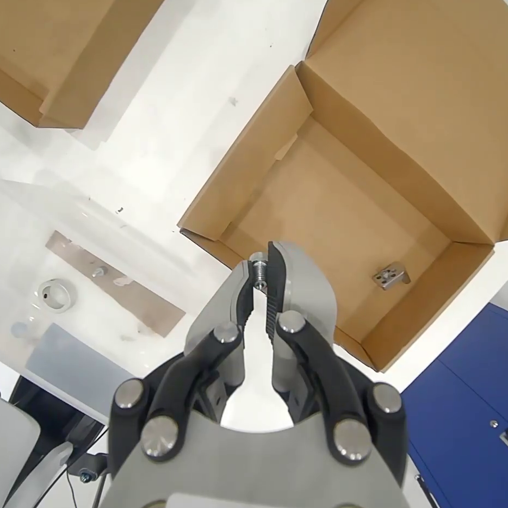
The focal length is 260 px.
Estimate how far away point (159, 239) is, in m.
0.36
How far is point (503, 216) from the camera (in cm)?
30.4
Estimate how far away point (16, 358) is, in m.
0.30
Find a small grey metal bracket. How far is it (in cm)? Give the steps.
Position in the image: (389, 276)
Edge pixels: (377, 283), (405, 270)
Apparent size = sqrt((405 - 377)**2 + (283 - 270)**2) = 31 px
Actual size ~ 4.1 cm
Depth = focal length * actual size / apparent size = 260 * 4.1 / 31 = 34.4 cm
